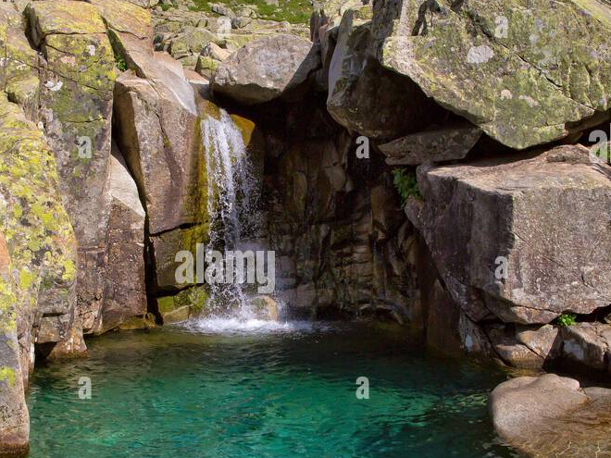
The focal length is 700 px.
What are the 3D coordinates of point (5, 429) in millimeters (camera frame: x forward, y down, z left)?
(12230, 3741, 5625)

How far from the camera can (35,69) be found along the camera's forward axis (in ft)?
71.8

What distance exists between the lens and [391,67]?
67.5 feet

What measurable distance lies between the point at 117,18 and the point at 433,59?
1364cm

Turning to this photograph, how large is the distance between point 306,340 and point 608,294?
29.9 ft

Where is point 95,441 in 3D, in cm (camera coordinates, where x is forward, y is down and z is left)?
(1368, 439, 433)

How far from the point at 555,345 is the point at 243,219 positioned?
12.9 m

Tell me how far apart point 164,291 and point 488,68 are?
510 inches

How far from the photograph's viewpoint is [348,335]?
958 inches

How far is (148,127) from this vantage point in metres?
24.6

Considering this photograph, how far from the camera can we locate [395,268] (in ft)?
85.0

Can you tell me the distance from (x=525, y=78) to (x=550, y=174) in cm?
287

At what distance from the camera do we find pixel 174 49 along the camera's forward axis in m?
35.5

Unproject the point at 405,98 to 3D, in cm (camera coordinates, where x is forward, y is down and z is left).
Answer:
(2332, -406, -306)

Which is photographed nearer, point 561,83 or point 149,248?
point 561,83

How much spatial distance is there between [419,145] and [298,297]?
8525mm

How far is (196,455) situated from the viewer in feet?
43.9

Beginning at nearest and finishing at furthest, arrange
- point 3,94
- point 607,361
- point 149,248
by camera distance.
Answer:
point 607,361 < point 3,94 < point 149,248

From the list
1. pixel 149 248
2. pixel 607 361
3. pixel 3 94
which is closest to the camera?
pixel 607 361

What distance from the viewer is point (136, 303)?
24172 millimetres

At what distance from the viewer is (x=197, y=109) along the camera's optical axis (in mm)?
27353

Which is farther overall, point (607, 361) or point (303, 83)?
point (303, 83)
